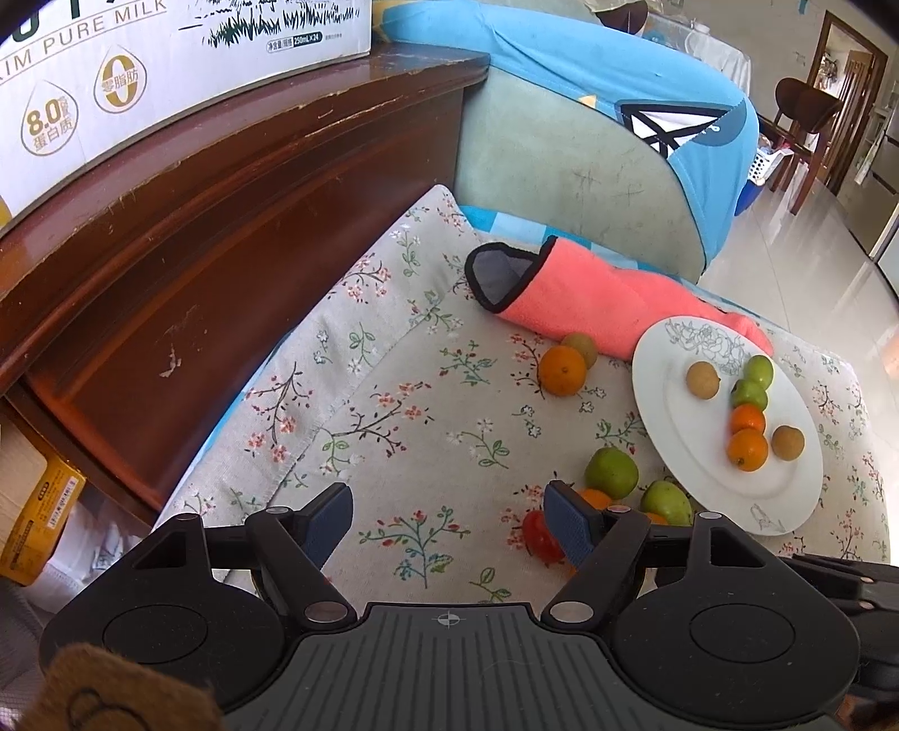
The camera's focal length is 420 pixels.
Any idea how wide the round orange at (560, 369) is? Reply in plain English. I'd put it at 3.4 centimetres.
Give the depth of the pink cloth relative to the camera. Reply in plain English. Maybe 31.6 centimetres.
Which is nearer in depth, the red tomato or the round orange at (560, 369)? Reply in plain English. That's the red tomato.
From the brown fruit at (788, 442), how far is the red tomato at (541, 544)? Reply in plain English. Close to 22.2 centimetres.
